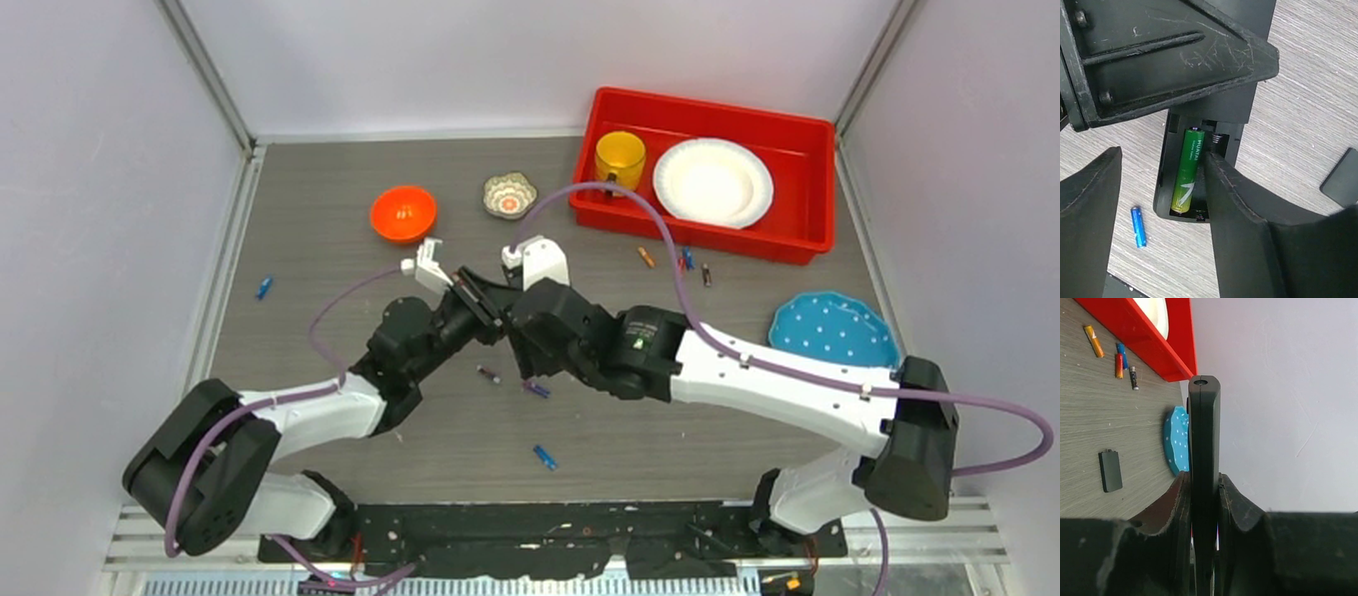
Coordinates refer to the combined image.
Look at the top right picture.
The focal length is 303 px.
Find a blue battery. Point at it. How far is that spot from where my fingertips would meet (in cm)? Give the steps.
Where the fingertips would meet: at (1161, 157), depth ≈ 14.9 cm
Blue battery: at (1139, 226), depth ≈ 31.8 cm
Ahead = object depth - fingertip depth = 31.8 - 14.9 = 16.9 cm
Right of the fingertips ≈ -2.7 cm
Down from the fingertips ≈ 9.3 cm
Total distance = sqrt(ahead^2 + right^2 + down^2) = sqrt(16.9^2 + (-2.7)^2 + 9.3^2) = 19.5 cm
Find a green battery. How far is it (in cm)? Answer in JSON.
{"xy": [1188, 172], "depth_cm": 14.3}
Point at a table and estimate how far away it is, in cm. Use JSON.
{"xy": [1351, 52], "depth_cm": 31.3}
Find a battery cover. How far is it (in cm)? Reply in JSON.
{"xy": [1349, 177], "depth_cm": 31.0}
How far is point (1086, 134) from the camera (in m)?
0.33
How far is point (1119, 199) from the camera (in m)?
0.33
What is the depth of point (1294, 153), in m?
0.32
